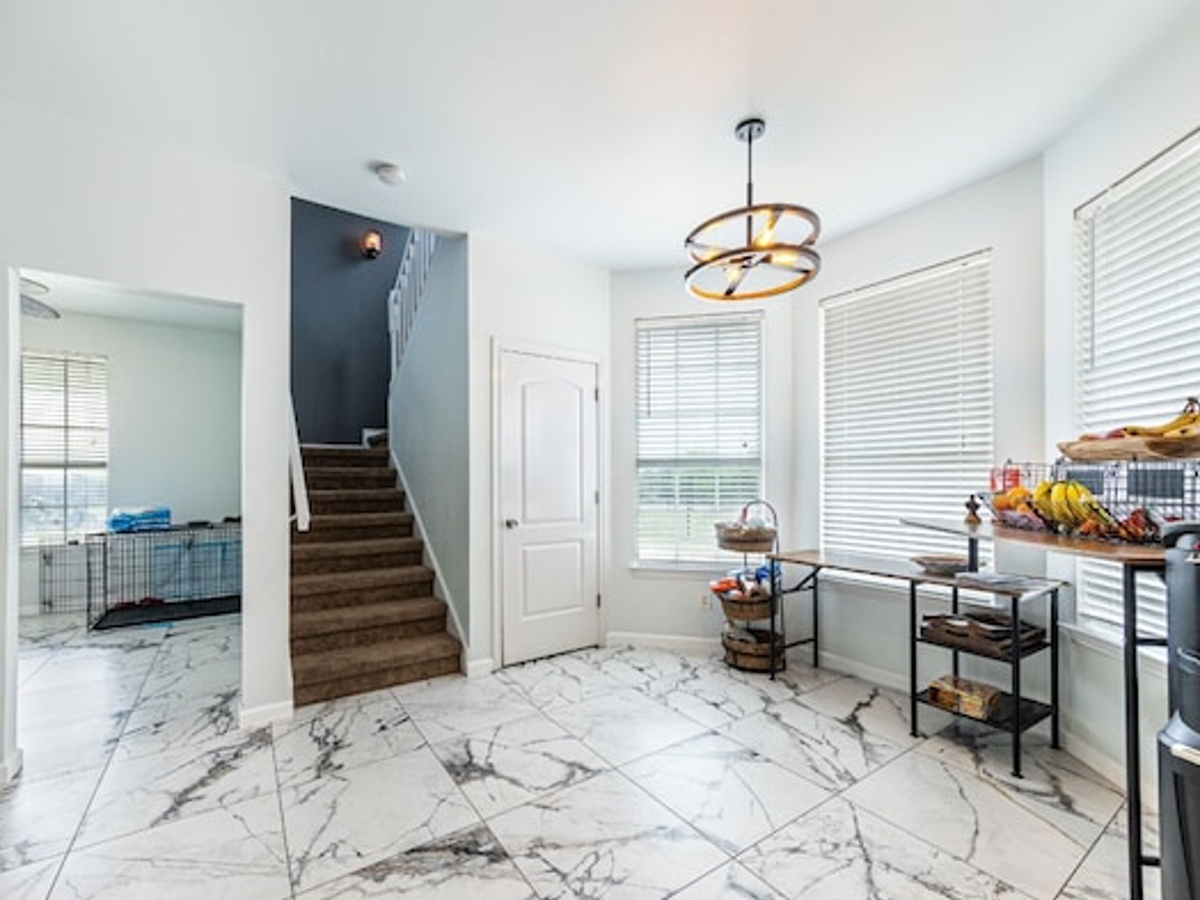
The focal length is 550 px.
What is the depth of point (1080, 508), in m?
2.135
